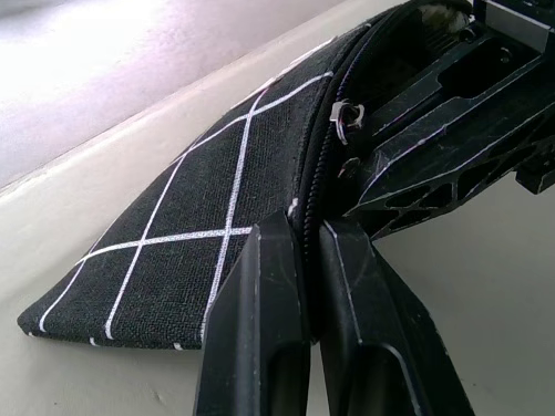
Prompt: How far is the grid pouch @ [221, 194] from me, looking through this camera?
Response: 130 millimeters

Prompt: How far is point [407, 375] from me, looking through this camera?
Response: 60 millimeters

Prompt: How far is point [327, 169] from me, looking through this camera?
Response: 103 millimeters

